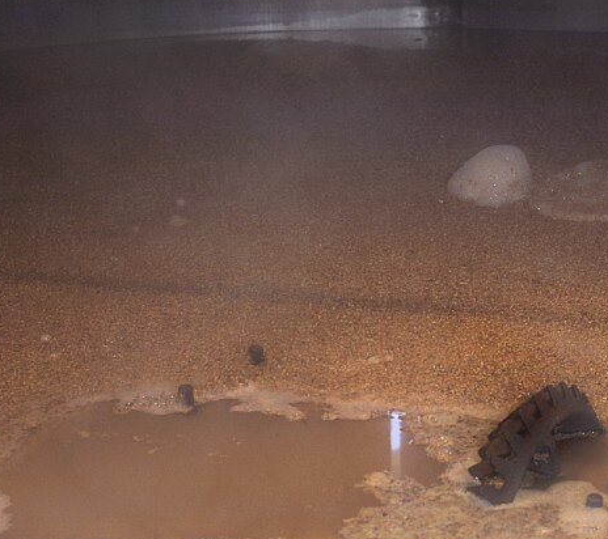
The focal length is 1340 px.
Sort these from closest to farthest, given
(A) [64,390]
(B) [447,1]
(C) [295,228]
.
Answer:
(A) [64,390], (C) [295,228], (B) [447,1]

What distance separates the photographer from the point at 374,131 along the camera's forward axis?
488 cm

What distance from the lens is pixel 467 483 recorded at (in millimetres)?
2671

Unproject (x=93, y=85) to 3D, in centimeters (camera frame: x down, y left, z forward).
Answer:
(-72, 83, 554)

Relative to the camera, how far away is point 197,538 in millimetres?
2544

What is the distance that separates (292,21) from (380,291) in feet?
9.96

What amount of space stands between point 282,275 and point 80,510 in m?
1.22

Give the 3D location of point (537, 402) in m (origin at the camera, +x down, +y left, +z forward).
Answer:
(0.27, -0.48, 2.71)

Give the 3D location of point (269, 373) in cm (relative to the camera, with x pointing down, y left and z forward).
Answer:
(25, 8, 321)

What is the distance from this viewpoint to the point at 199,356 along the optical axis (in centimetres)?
330

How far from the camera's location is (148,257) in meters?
3.88

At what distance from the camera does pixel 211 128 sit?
496 cm

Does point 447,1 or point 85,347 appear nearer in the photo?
point 85,347

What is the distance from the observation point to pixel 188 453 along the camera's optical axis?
113 inches

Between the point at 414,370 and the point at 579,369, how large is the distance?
0.39 meters

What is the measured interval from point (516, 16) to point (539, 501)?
13.6 feet

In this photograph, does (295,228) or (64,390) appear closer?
(64,390)

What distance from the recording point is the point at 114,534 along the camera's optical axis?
8.42ft

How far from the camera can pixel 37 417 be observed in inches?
119

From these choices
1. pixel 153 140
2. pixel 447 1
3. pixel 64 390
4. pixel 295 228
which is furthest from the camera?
pixel 447 1

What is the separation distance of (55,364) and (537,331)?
3.88 feet

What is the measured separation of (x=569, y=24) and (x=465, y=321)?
3.30 meters
